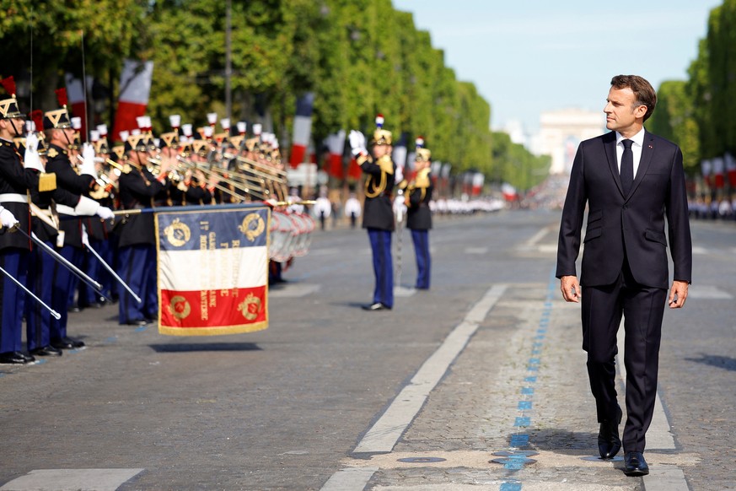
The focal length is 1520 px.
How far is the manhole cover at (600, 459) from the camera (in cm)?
786.7
